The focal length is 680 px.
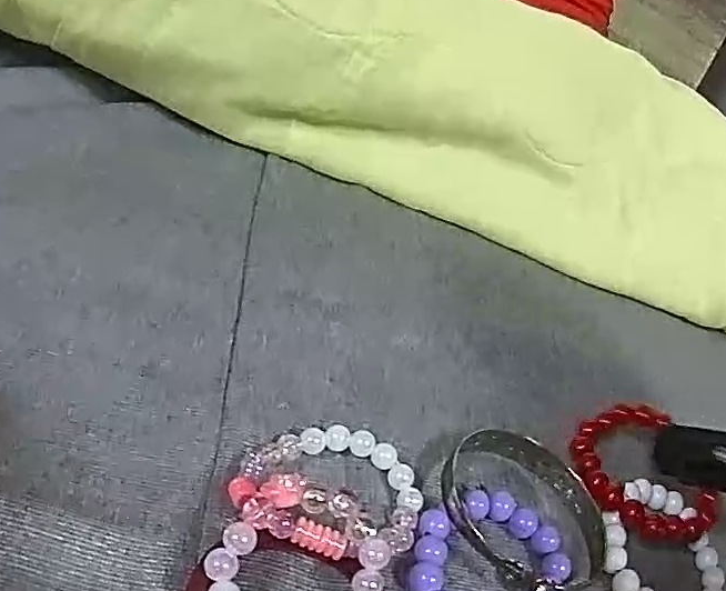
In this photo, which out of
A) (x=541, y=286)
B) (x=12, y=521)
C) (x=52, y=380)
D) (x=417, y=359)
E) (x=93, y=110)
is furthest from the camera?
(x=541, y=286)

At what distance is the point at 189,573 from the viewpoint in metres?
0.15

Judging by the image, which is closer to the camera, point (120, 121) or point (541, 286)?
point (120, 121)

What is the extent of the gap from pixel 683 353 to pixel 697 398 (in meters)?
0.04

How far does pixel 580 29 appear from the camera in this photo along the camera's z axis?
0.41 metres

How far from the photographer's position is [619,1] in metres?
0.83

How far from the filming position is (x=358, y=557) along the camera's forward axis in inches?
6.19

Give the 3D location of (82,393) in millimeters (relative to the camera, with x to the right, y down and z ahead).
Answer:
(-77, 26, 175)

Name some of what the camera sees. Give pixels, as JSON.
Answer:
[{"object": "clear bangle", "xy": [521, 496]}, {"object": "pink-white bead bracelet", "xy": [326, 529]}, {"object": "red bead bracelet", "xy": [598, 451]}]

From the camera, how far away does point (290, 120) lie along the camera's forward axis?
12.39 inches

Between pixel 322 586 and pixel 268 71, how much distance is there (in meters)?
0.22

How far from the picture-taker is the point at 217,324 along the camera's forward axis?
216 mm

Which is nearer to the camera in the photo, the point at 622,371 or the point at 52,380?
the point at 52,380

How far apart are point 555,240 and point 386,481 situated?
0.20 meters

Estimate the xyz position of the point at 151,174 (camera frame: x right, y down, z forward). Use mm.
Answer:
(-84, -51, 269)

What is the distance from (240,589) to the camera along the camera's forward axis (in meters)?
0.15

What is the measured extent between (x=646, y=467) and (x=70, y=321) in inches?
8.81

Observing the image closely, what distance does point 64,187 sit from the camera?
0.24 meters
